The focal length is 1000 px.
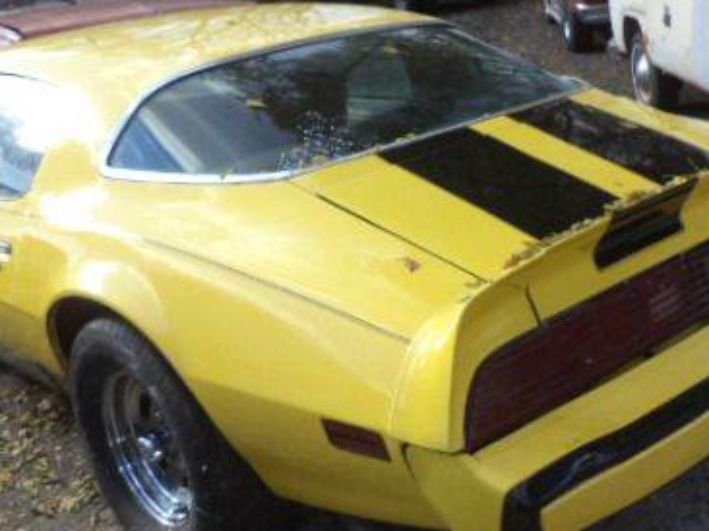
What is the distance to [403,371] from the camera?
2021 millimetres

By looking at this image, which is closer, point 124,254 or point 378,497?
point 378,497

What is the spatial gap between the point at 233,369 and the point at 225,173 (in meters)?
0.65

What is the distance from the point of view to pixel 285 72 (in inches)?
125

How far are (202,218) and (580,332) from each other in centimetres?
103

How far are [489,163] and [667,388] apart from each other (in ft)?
2.75

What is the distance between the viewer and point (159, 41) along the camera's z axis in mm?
3517

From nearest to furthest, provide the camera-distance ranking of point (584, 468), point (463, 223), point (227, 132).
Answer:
1. point (584, 468)
2. point (463, 223)
3. point (227, 132)

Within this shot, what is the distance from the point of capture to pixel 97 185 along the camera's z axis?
2.92 m

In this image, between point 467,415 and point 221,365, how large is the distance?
0.68 metres

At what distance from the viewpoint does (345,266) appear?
228 centimetres

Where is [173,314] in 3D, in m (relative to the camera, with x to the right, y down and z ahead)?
(-0.45, 0.12, 2.48)

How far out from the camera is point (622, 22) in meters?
7.93

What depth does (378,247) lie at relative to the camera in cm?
233

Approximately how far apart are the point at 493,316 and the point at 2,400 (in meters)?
2.79

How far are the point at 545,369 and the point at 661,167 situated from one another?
38.8 inches

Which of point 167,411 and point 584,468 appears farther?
point 167,411

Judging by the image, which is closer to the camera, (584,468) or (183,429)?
(584,468)

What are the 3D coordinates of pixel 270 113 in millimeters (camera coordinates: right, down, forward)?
(-251, -453, 2954)

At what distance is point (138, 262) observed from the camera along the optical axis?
8.59 feet

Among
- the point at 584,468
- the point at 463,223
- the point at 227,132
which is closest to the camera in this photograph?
the point at 584,468

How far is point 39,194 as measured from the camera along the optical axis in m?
3.09

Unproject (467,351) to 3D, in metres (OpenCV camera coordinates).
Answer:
(0.22, 0.17, 1.95)
